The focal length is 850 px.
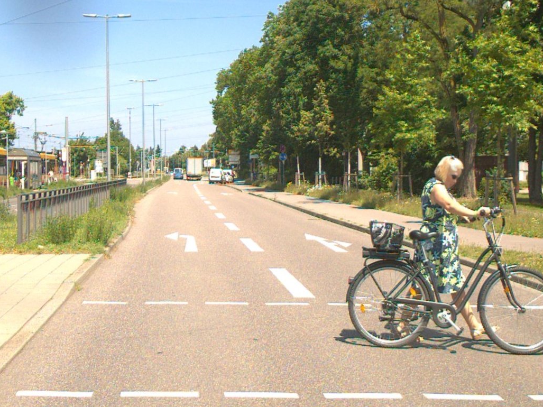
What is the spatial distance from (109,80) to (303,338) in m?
34.9

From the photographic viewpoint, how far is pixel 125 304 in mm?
9620

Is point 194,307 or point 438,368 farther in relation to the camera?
point 194,307

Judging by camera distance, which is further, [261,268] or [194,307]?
[261,268]

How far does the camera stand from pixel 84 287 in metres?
10.9

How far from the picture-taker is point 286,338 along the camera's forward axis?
7.82 metres

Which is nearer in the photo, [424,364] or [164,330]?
[424,364]

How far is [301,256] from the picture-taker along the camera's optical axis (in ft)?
50.8

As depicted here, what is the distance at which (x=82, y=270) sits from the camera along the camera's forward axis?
11.9 meters

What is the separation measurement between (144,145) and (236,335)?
6347cm

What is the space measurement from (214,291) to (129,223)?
11993mm

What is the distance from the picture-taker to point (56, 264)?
12.5 metres

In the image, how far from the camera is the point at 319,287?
11.3 metres

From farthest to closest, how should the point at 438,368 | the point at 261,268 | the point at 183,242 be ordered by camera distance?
the point at 183,242 → the point at 261,268 → the point at 438,368

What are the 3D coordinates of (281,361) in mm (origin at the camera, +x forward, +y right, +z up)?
(6961, 74, -1210)

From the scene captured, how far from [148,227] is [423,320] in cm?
1579

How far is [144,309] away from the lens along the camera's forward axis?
369 inches

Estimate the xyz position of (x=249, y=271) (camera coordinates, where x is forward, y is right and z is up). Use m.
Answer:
(13.00, -0.33, -0.98)

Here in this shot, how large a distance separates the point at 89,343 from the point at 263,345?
60.3 inches

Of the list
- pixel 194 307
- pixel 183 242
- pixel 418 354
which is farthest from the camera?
pixel 183 242

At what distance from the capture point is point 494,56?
73.3 feet

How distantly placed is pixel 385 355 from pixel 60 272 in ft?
19.3

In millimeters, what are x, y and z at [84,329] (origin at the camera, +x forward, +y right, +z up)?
(8112, -1785, -1155)
